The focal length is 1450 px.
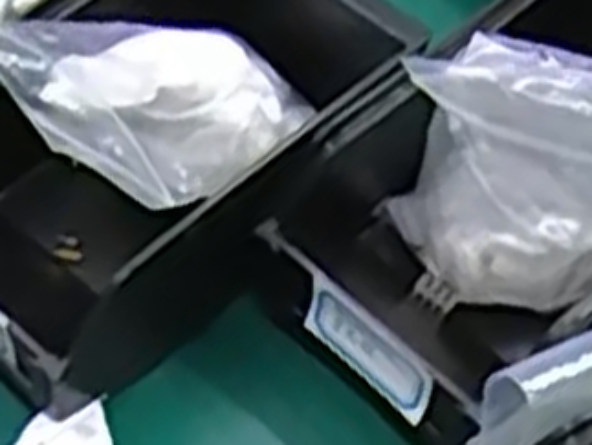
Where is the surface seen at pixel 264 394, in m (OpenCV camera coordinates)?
(-0.011, 0.061, 0.511)

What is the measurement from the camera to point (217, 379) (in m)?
0.508

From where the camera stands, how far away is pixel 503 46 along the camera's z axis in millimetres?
463

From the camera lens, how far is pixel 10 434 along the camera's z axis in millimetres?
462

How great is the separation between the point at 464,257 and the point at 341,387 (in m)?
0.066

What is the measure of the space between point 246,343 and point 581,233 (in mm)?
122

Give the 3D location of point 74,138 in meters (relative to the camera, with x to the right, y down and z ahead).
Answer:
(-0.068, -0.026, 0.442)

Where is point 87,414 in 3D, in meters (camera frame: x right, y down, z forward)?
(-0.068, 0.062, 0.464)

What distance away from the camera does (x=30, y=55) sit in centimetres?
45.4

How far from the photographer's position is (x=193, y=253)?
45.5 centimetres

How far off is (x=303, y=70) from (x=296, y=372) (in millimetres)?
123

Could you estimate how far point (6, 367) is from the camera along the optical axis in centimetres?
46.3

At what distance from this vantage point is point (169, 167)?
453mm

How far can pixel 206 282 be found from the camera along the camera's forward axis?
0.485 metres

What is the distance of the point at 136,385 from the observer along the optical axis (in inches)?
19.30
